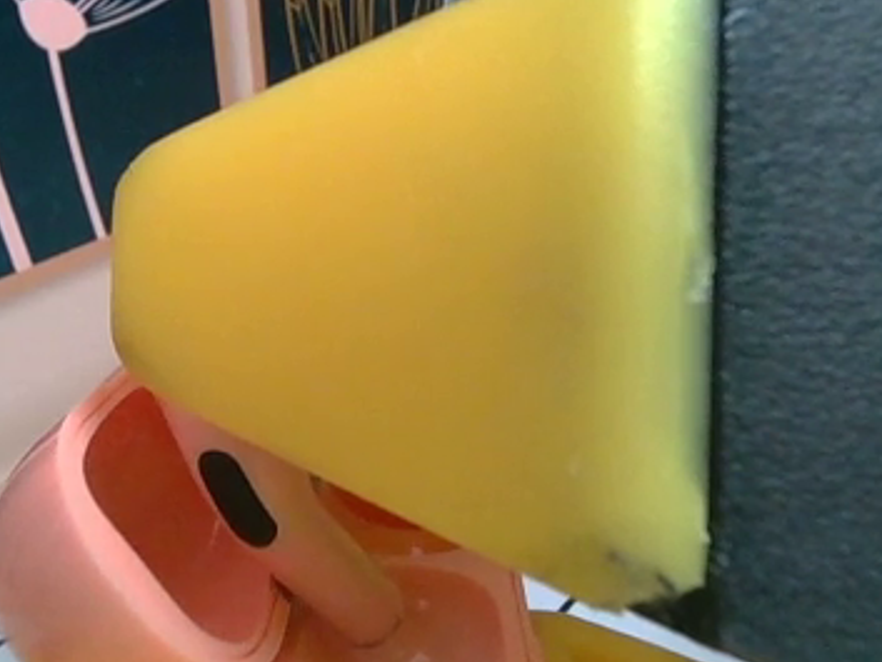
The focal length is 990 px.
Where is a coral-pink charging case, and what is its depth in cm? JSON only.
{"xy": [126, 593], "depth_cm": 5.6}
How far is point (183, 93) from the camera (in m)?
0.636
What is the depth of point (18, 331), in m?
0.586
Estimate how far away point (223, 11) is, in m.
0.643
